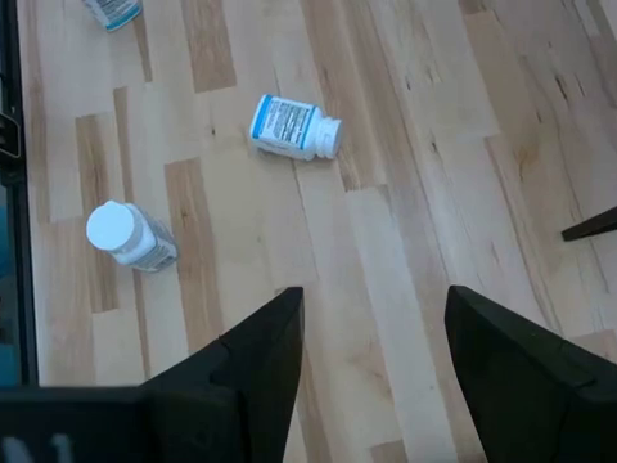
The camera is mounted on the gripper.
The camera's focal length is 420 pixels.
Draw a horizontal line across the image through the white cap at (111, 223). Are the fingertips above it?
no
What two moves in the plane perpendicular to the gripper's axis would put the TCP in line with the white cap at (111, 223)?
left 0.195 meters, down 0.053 meters
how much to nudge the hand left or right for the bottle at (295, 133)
left 0.054 meters
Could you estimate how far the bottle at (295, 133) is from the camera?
0.397 meters
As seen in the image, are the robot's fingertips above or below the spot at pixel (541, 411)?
above
